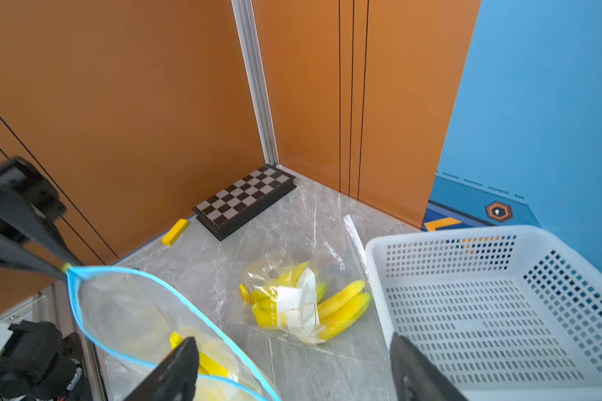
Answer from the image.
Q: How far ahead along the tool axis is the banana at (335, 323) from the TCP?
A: 25.6 centimeters.
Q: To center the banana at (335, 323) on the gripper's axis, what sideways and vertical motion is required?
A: Right 7.2 centimeters, then down 28.9 centimeters.
